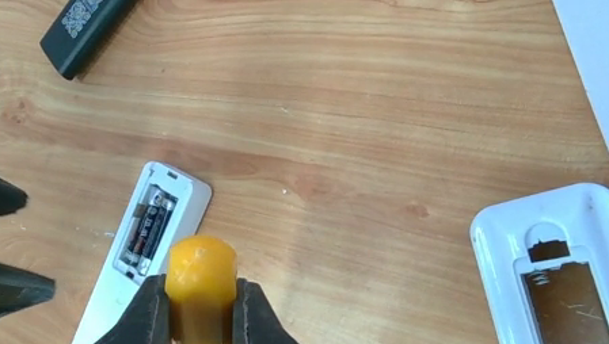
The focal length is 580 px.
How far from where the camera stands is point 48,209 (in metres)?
0.354

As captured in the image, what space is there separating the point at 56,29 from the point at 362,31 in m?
0.196

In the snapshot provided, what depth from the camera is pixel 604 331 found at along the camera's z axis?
0.215 metres

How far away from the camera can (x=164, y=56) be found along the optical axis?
33.3 cm

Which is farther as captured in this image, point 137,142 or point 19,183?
point 19,183

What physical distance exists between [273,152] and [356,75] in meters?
0.053

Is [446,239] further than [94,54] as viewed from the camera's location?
No

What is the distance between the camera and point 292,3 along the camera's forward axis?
0.995 ft

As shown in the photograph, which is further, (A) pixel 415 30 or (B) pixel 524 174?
(A) pixel 415 30

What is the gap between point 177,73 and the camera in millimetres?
327

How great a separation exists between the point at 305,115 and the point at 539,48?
10.0 cm

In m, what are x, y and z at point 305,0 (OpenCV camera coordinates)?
(-0.001, -0.084, 0.300)

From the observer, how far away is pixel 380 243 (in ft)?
0.869

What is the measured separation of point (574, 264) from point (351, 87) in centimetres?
12.0

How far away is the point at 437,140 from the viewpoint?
0.263 metres

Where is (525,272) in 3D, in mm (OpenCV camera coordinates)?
(77, 37, 222)

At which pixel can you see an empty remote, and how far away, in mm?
(579,309), 217 mm

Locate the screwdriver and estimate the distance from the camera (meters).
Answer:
(201, 275), 0.118 meters

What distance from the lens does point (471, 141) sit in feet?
0.844
